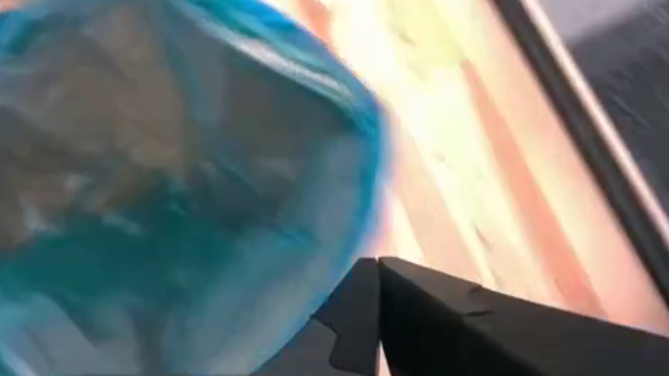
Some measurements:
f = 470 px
Quick one: depth of the spot at <317, 16>, in cm? Roughly is fine. About 52 cm
Which one's further back, the spot at <306, 10> or the spot at <636, 169>? The spot at <306, 10>
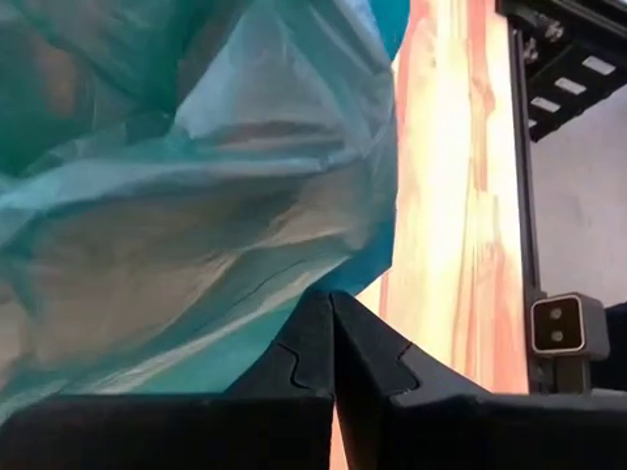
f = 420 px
Quick one: depth of the spot at <422, 51>, in cm? Roughly is fine. About 45 cm
Which one's further back, the spot at <406, 315> or the spot at <461, 135>? The spot at <461, 135>
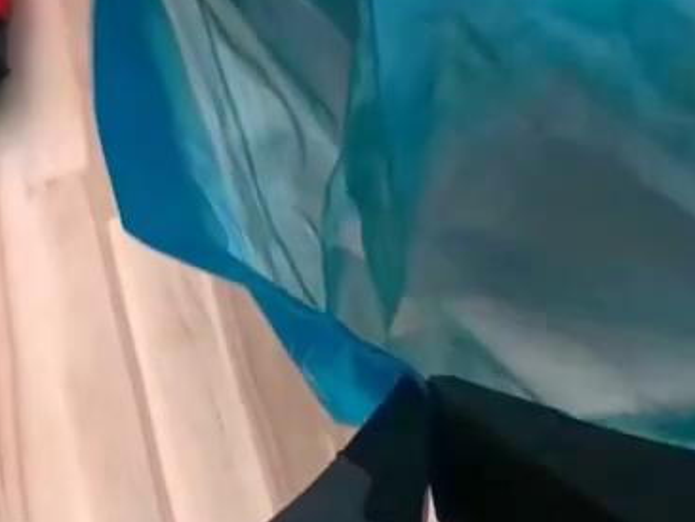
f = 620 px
Quick one: depth of the spot at <164, 359>, in cm? Roughly is fine. About 32 cm
Which one's further back, the spot at <37, 117> or the spot at <516, 246>? The spot at <37, 117>
